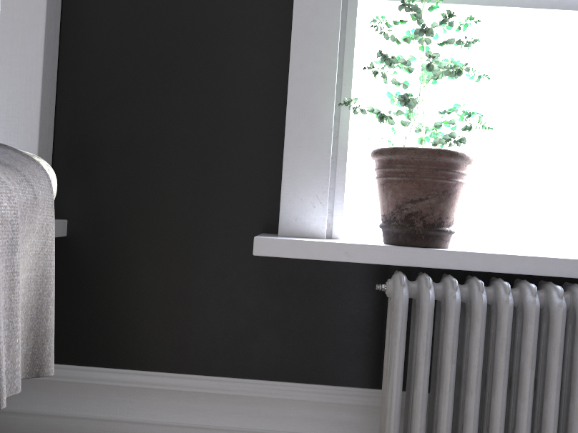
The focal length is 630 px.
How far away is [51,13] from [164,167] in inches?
28.6

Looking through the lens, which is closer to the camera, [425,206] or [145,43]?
[425,206]

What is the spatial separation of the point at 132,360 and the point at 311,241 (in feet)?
3.03

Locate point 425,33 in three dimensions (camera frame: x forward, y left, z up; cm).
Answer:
(212, -46, 61)

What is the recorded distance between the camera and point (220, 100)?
2.52 meters

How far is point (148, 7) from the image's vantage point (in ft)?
8.29

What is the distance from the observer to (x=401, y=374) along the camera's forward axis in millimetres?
2122

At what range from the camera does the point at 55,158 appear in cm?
255

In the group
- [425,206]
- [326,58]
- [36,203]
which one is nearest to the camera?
[36,203]

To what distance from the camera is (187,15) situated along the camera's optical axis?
252cm

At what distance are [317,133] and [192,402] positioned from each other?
3.82ft

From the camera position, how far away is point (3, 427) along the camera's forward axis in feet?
8.29

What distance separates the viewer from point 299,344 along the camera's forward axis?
8.25ft

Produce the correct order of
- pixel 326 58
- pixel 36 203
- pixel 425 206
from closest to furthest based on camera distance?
pixel 36 203, pixel 425 206, pixel 326 58

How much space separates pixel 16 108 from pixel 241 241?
99cm

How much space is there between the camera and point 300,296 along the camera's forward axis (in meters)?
2.51

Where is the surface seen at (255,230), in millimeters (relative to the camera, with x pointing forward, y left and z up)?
(2517, 132, -55)

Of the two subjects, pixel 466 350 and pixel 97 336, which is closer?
pixel 466 350

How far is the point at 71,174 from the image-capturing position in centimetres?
255

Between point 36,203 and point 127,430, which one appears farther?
point 127,430

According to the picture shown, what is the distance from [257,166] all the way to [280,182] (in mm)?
109

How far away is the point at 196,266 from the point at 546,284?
1309 mm

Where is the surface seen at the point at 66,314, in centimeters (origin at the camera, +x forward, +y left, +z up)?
(255, 90, -39)
